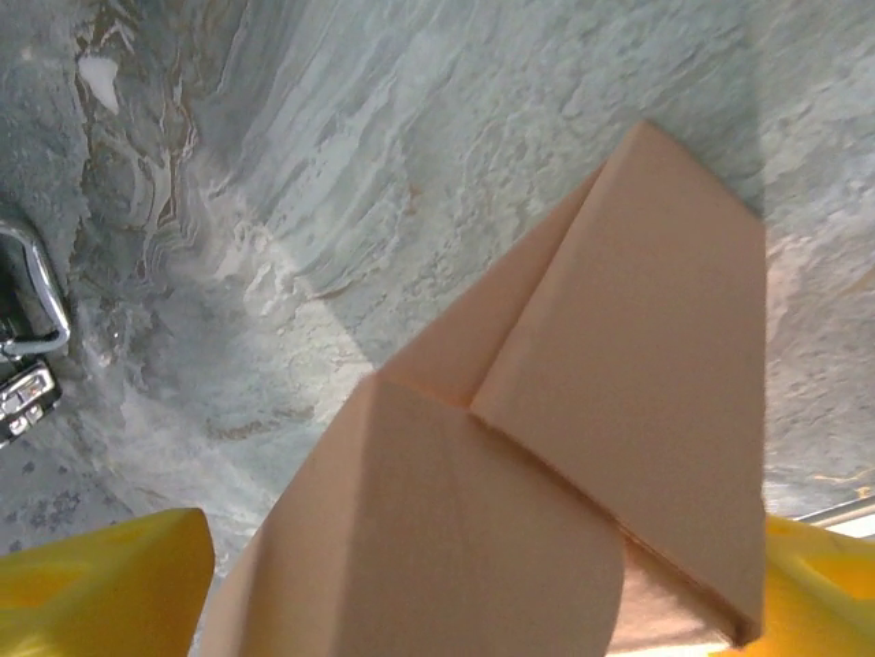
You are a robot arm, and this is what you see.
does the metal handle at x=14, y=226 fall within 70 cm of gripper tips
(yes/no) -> Yes.
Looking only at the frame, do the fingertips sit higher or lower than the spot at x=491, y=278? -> Lower.
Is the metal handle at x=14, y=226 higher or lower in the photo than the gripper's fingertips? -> Higher.
